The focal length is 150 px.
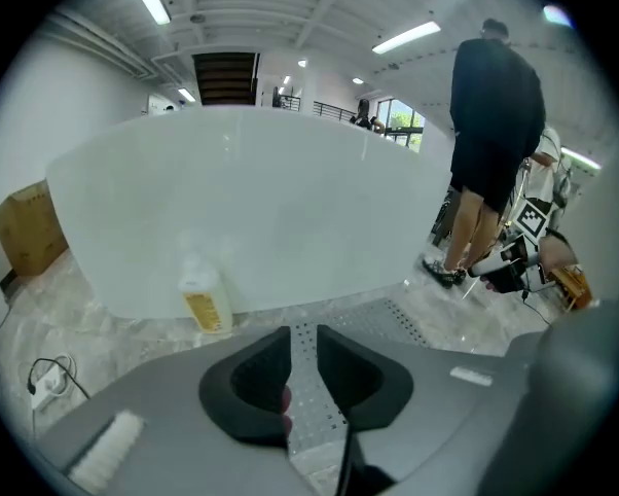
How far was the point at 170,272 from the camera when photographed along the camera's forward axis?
33.1 cm

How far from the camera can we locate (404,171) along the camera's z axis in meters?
0.42

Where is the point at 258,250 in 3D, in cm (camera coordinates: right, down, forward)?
(-13.4, 0.7, 39.7)

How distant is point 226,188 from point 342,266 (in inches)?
16.49

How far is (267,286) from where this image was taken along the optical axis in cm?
46.4

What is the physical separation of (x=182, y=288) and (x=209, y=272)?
0.252ft

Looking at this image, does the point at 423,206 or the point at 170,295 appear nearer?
the point at 170,295

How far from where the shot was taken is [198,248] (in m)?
0.34

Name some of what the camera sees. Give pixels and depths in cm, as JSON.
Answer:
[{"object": "mat", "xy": [372, 320], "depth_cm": 52.0}]

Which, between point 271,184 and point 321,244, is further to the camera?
point 321,244

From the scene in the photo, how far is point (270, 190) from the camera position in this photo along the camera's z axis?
33.6 centimetres

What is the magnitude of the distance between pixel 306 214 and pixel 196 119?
32.8 cm

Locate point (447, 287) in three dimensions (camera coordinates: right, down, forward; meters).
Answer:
(0.808, 0.229, 0.723)

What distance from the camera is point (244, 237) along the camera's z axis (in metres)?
0.37

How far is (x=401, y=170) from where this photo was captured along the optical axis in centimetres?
41.8

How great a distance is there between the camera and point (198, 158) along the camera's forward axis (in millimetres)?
250

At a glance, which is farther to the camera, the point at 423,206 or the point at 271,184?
the point at 423,206

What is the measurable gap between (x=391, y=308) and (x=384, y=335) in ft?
0.49
